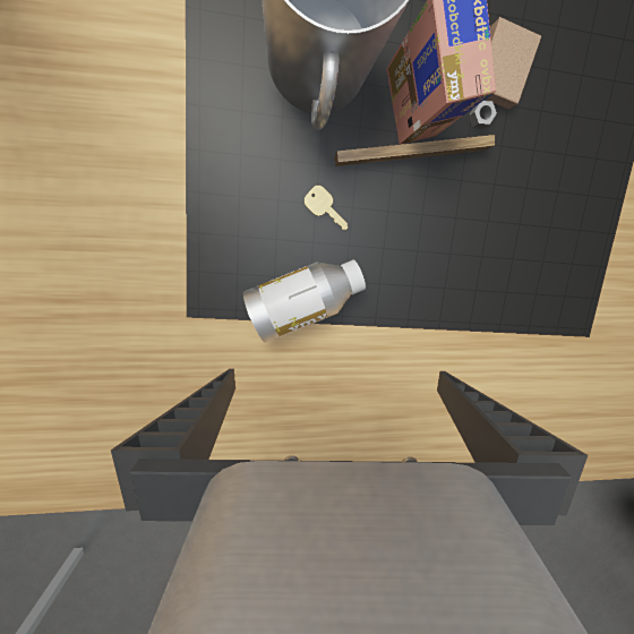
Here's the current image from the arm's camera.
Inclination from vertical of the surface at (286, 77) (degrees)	1
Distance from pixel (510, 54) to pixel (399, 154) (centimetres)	13.3
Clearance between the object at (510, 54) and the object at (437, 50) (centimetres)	3.9
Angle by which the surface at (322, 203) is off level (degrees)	0
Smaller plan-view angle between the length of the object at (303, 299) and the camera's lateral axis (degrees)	21
